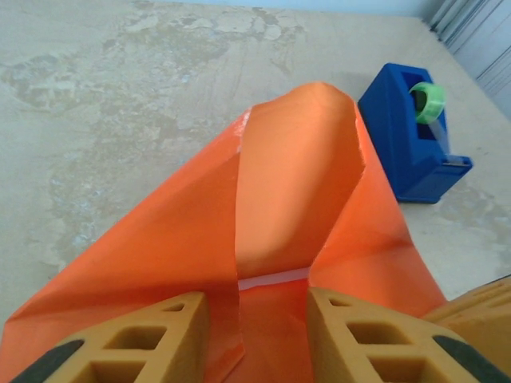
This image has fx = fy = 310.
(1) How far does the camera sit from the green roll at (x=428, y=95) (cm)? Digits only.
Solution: 32.5
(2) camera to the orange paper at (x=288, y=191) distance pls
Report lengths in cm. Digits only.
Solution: 8.9
